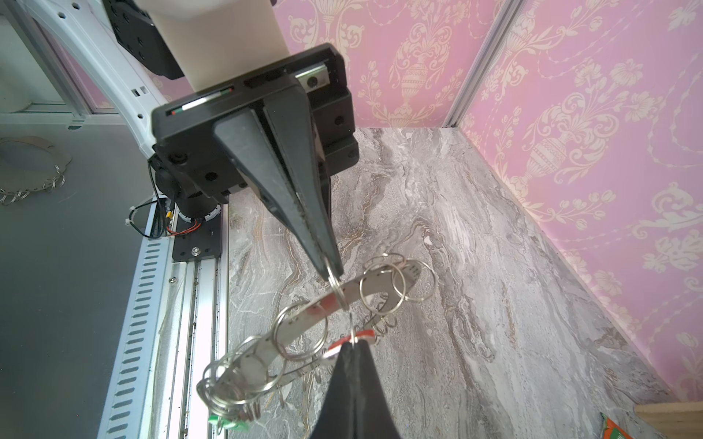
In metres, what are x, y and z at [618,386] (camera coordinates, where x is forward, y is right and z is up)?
(0.422, 0.453, -0.277)

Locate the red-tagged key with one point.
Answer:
(363, 334)

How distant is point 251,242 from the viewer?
17.63 inches

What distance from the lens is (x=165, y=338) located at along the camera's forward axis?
1.112 feet

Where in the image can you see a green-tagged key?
(224, 422)

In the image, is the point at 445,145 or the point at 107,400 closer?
the point at 107,400

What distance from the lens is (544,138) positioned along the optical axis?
0.621 m

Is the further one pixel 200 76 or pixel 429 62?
pixel 429 62

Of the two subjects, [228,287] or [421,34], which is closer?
[228,287]

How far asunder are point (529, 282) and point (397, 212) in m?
0.306

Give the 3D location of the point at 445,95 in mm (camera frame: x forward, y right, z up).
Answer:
(815, 304, 364)

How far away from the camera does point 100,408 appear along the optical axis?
0.288 metres

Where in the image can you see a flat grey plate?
(304, 315)

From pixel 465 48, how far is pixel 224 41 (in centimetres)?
80.4

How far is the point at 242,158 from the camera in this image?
0.109m

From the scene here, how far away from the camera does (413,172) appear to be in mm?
656

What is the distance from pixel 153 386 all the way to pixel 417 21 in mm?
841

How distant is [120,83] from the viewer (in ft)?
0.992

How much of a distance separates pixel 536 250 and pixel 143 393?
2.445 feet

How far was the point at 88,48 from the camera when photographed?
0.283 m
